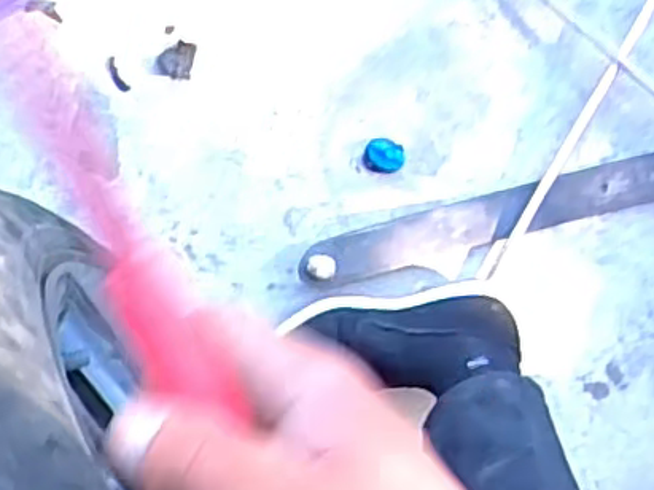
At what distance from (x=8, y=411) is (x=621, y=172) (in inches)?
32.50

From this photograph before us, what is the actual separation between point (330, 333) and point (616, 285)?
340 millimetres

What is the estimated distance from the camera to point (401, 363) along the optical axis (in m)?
0.892

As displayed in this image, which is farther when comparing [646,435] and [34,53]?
[646,435]

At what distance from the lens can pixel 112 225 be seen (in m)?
0.952

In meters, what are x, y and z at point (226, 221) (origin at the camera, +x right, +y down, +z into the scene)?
(-0.105, -0.024, 0.971)

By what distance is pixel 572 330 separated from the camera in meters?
1.028

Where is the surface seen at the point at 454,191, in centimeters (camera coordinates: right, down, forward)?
(13.7, -5.8, 100.8)

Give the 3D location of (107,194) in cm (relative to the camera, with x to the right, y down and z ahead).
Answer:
(-22.7, -5.2, 95.5)

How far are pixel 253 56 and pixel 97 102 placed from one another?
6.66 inches

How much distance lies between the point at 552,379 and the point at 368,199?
28.2 centimetres

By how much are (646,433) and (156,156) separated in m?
0.622

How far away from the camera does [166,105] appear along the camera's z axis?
3.160ft

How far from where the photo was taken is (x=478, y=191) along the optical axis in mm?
1009

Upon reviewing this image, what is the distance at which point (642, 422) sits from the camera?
105.2 cm

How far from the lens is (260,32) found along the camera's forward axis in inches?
38.16

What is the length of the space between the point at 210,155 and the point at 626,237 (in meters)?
0.466

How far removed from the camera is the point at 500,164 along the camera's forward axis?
101.4 cm

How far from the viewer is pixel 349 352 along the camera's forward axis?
0.918 metres
